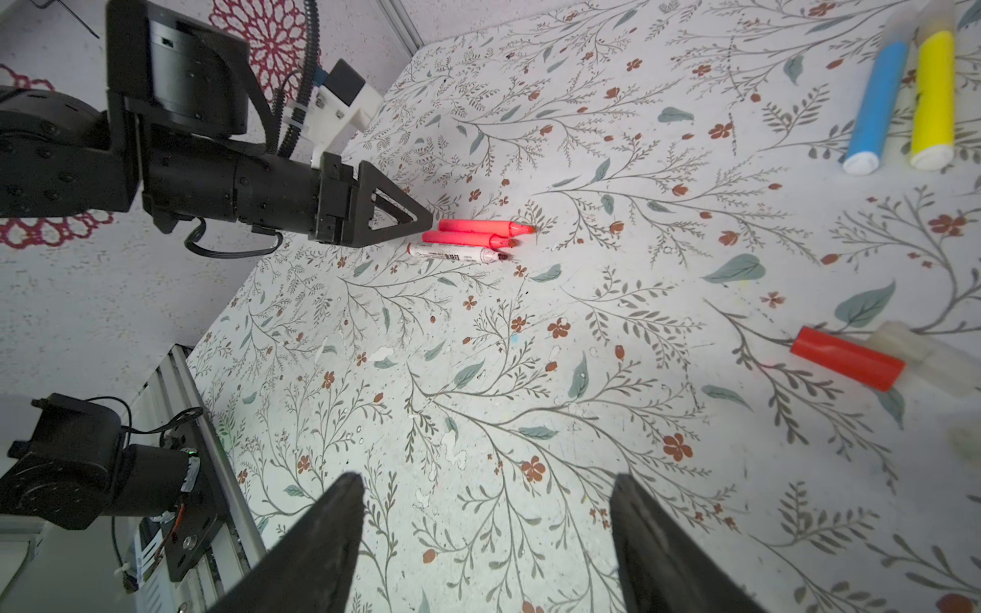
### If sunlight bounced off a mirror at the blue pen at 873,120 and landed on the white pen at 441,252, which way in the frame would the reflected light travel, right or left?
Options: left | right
left

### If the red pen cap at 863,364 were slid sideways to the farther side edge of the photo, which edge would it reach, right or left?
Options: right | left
left

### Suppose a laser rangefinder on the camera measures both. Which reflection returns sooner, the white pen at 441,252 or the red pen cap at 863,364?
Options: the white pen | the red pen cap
the red pen cap

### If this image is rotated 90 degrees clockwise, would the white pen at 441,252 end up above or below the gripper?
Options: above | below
above

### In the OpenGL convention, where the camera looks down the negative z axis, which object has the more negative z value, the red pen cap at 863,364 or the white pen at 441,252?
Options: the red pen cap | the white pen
the white pen

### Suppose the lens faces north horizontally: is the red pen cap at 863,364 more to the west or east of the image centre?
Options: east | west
east

